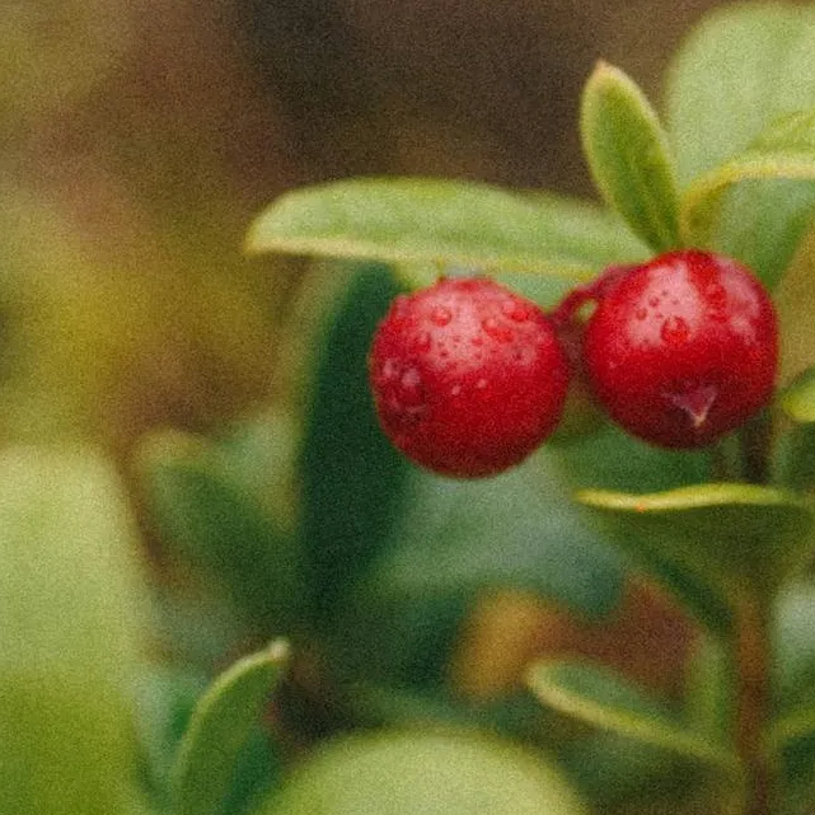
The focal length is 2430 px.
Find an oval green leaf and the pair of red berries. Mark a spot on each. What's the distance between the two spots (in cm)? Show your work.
Oval green leaf: at (444, 225), depth ≈ 9.5 cm
Pair of red berries: at (521, 362), depth ≈ 9.2 cm
Offset in the image plane ≈ 0.7 cm
Depth offset = 9.5 - 9.2 = 0.3 cm
Straight-line distance = sqrt(offset in the image plane^2 + depth offset^2) = sqrt(0.7^2 + 0.3^2) = 0.8 cm
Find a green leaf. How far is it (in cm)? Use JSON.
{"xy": [29, 651], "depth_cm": 7.6}
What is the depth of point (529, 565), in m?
0.130
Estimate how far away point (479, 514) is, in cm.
13.4
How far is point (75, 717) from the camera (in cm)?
7.5
